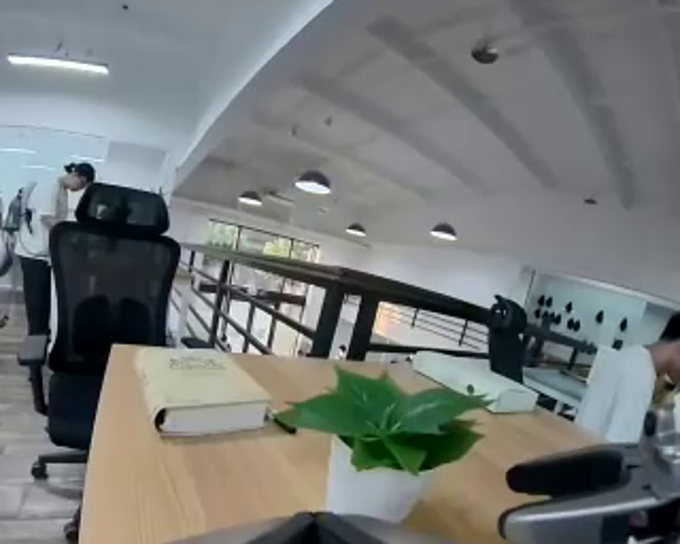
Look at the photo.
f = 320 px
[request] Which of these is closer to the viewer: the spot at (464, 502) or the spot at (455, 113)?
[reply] spot at (464, 502)
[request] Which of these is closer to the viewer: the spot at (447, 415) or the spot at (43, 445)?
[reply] spot at (447, 415)
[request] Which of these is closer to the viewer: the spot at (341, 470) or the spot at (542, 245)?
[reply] spot at (341, 470)
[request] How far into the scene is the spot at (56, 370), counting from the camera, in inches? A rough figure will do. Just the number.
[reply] 35
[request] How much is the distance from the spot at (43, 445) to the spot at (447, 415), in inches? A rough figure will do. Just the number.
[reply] 67
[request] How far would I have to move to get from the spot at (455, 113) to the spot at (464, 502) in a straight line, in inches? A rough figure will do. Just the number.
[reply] 184
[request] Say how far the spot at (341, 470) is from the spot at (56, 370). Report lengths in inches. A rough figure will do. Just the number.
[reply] 49
